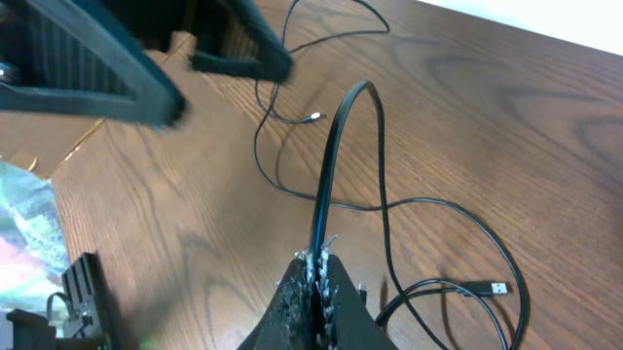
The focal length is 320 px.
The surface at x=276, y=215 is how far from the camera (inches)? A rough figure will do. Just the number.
18

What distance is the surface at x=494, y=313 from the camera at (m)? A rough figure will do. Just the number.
0.31

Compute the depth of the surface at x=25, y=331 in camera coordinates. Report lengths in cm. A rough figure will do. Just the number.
38

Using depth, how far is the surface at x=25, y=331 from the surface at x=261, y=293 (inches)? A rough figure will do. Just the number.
11

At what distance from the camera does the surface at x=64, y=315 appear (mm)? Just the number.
528

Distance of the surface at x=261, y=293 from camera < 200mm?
no

